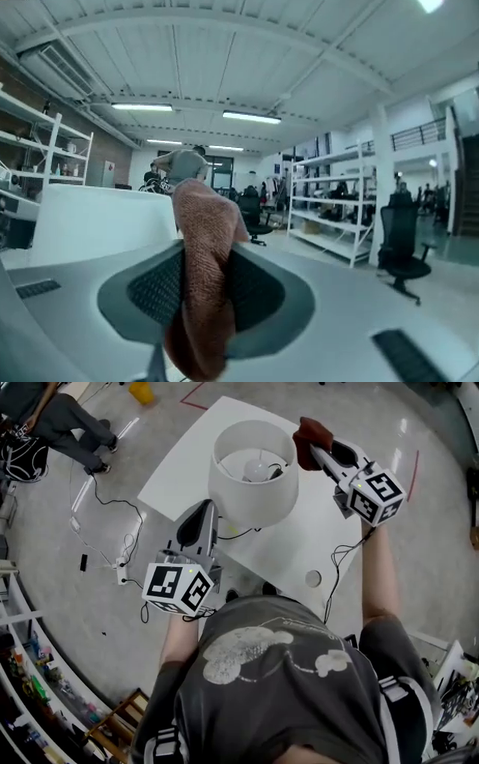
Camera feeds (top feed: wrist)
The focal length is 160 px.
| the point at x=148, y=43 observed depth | 4 feet |
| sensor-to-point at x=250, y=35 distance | 4 feet |
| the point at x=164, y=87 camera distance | 7 feet |
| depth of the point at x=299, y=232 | 12 feet |
